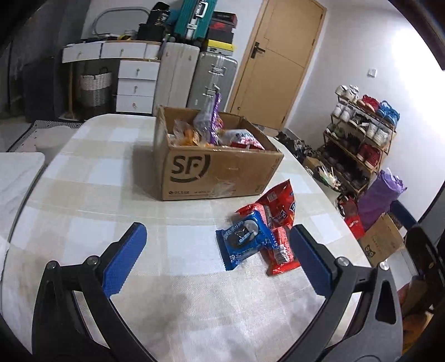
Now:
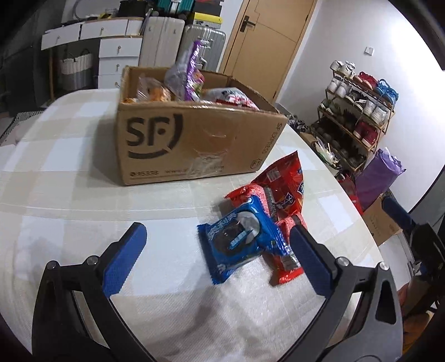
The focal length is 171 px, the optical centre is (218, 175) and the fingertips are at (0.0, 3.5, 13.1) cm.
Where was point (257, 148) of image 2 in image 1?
[260, 177]
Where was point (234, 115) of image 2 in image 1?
[244, 155]
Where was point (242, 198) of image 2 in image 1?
[248, 212]
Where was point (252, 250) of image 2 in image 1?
[253, 244]
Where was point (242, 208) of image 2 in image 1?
[247, 218]
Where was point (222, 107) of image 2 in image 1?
[236, 150]
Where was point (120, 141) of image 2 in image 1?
[167, 170]
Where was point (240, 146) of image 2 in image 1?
[247, 176]
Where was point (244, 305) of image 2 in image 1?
[247, 287]
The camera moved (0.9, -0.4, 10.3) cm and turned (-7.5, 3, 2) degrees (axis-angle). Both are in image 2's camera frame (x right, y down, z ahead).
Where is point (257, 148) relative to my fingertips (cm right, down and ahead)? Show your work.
In image 1: (260, 177)
Lens distortion: small
With the camera's turn undone = (260, 177) rotated by (7.5, -3, -2) degrees = (251, 153)
Disparity in x = 251 − 257 = -6 px, too small to triangulate
Depth by eye ≈ 26.4 cm
Right of the camera ≈ 6.1 cm
Down from the camera ≈ -4.3 cm
From the fingertips = (right, down, depth) − fingertips = (6.1, -4.3, 26.4) − (0.0, 3.5, 13.1) = (6.1, -7.8, 13.3) cm
Between the fingers? no
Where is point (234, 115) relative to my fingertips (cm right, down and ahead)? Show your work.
In image 1: (244, 155)
Lens distortion: too large to triangulate
Depth by eye ≈ 20.1 cm
Right of the camera ≈ 2.0 cm
Down from the camera ≈ -7.4 cm
From the fingertips = (right, down, depth) − fingertips = (2.0, -7.4, 20.1) − (0.0, 3.5, 13.1) = (2.0, -10.9, 7.0) cm
Between the fingers? no
